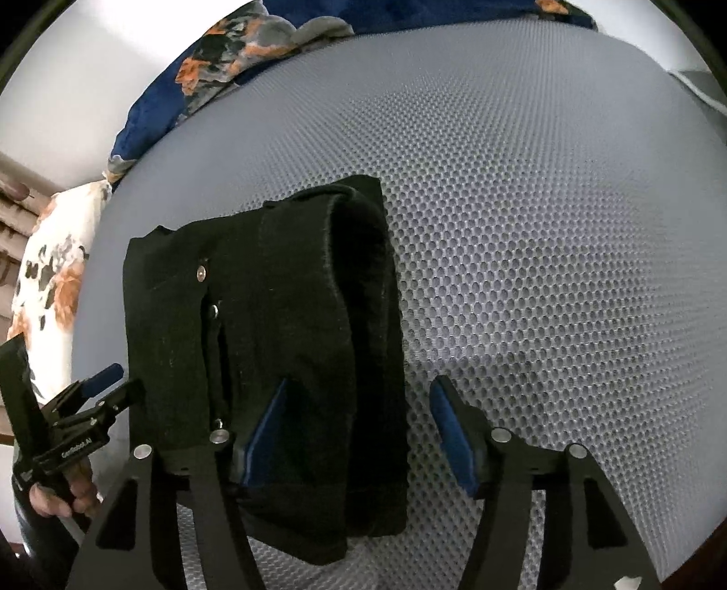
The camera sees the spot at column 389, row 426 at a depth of 4 inches.
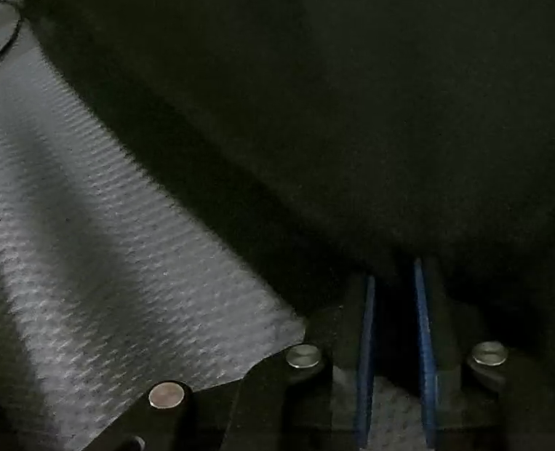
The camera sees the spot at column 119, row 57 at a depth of 7 inches.
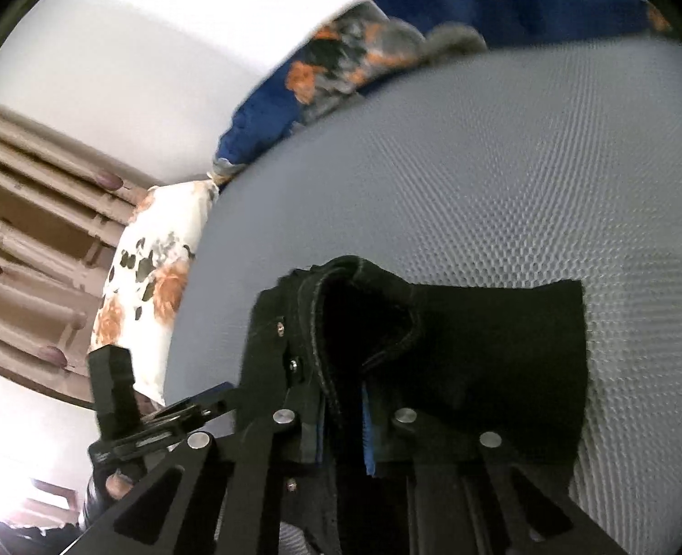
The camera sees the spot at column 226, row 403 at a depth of 9 inches.
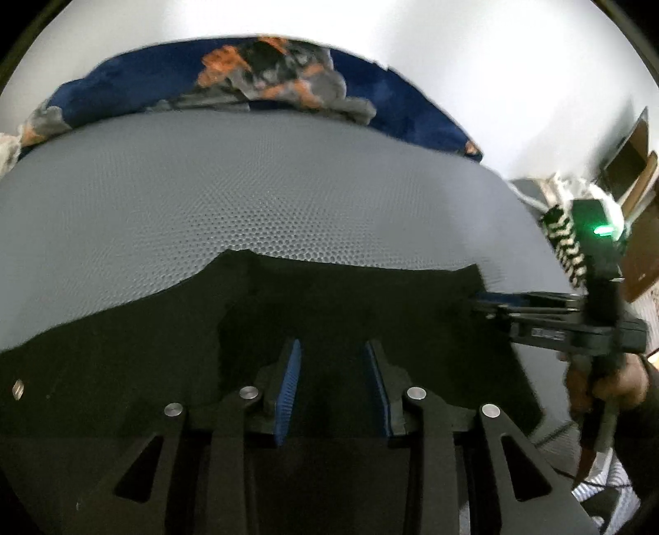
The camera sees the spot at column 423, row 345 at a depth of 7 inches.
